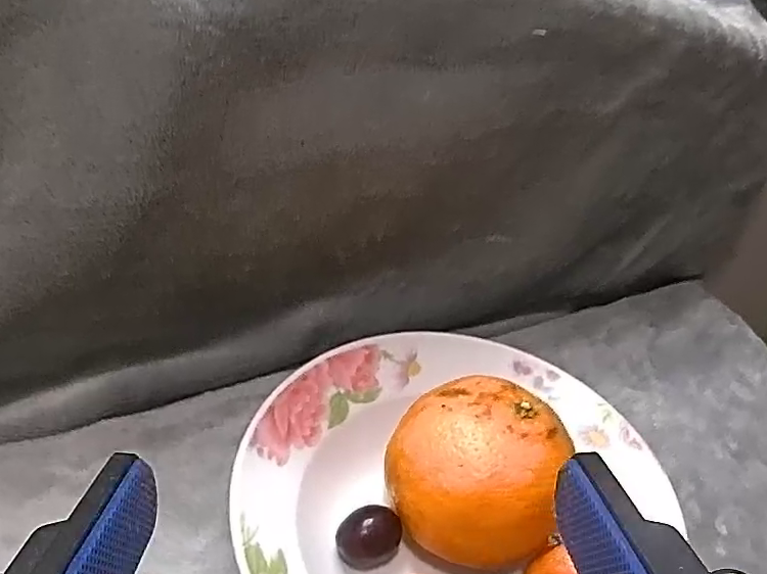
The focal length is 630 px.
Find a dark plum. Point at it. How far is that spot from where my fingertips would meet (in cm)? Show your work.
Where the fingertips would meet: at (354, 456), depth: about 13.1 cm
Dark plum: at (370, 534), depth: about 20.7 cm
Ahead = object depth - fingertip depth = 20.7 - 13.1 = 7.6 cm
Right of the fingertips: about 0.5 cm
Down from the fingertips: about 4.9 cm
Total distance = sqrt(ahead^2 + right^2 + down^2) = sqrt(7.6^2 + 0.5^2 + 4.9^2) = 9.1 cm
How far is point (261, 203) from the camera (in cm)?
22.4
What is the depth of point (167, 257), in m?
0.219
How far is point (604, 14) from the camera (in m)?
0.240
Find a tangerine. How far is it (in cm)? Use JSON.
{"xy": [479, 451], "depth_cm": 19.9}
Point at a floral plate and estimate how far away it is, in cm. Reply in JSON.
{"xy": [314, 446], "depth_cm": 23.8}
